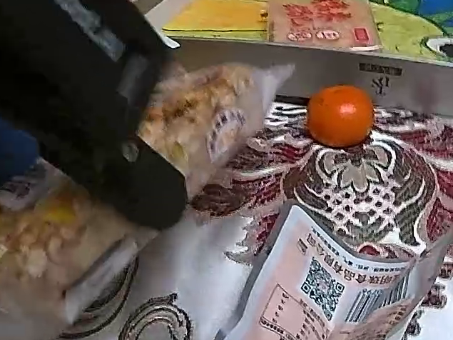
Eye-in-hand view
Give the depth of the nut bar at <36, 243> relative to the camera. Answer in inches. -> Close to 5.0 inches.
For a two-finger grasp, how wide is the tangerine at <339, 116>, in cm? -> About 3.4 centimetres across.
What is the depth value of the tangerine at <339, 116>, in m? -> It's 0.252 metres away.
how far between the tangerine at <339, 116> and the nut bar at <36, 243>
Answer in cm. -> Somewhere around 16.6 centimetres.
